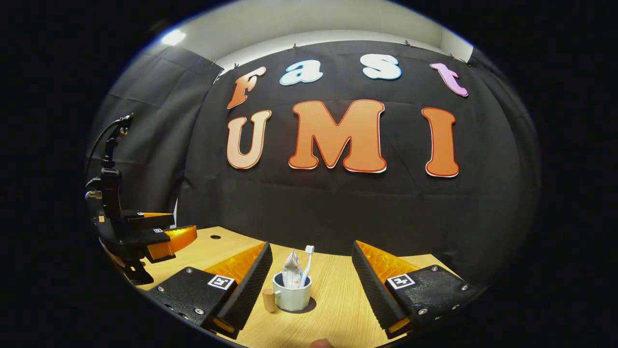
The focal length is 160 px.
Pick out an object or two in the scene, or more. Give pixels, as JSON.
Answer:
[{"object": "dark coaster", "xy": [310, 306]}, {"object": "pale cup", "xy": [292, 297]}, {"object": "wooden handle", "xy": [268, 299]}, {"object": "white toothbrush", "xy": [307, 264]}]

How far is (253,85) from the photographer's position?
2.286ft

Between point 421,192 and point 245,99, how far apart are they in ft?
3.21

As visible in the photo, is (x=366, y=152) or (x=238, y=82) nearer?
(x=366, y=152)

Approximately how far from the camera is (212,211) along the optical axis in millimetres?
725

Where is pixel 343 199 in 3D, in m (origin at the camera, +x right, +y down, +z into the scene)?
(0.112, 0.083, 0.526)

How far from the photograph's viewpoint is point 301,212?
0.58 m

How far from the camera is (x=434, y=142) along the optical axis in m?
0.41

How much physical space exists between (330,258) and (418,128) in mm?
644

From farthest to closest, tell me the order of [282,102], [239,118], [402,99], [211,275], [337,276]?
[239,118], [282,102], [402,99], [337,276], [211,275]

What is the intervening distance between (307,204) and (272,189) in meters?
0.17

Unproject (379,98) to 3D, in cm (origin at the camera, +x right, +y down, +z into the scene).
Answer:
(26.3, -35.2, 48.0)

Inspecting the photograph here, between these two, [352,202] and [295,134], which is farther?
[295,134]

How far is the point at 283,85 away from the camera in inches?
24.64

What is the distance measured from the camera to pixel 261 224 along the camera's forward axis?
0.64 meters

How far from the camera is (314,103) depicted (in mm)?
559

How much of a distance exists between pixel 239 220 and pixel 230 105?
0.76 metres

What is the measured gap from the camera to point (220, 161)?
2.370 ft
